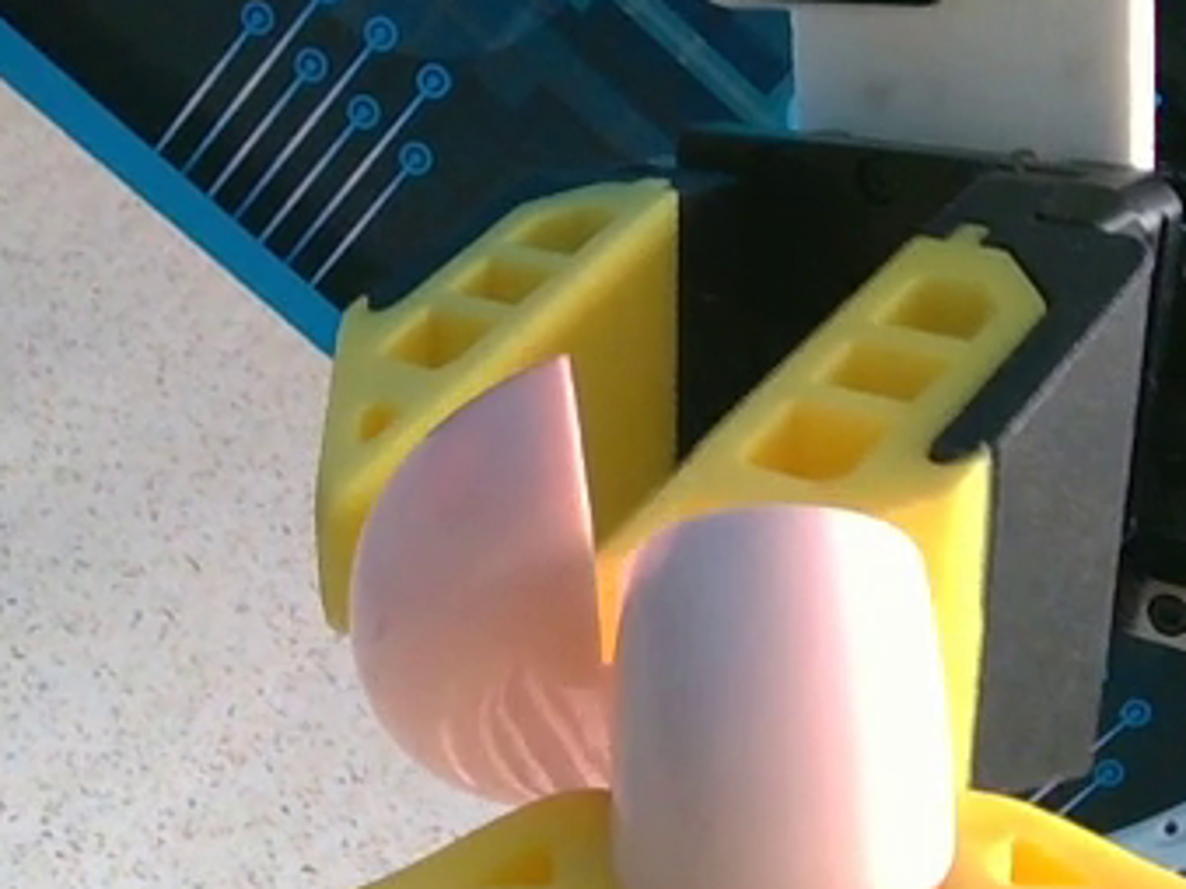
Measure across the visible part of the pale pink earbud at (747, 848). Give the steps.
Real size ≈ 1.9 cm
Edge pixels: (613, 848), (953, 848)
Apparent size = 953 - 613 = 340 px
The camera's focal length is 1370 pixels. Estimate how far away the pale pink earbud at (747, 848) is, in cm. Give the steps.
Depth = focal length × real size / apparent size = 1370 × 1.9 / 340 = 7.7 cm
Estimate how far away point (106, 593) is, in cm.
47.2
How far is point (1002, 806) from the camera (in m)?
0.085
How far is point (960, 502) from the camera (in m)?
0.112
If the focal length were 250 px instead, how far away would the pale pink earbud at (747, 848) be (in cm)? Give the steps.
Depth = focal length × real size / apparent size = 250 × 1.9 / 340 = 1.4 cm
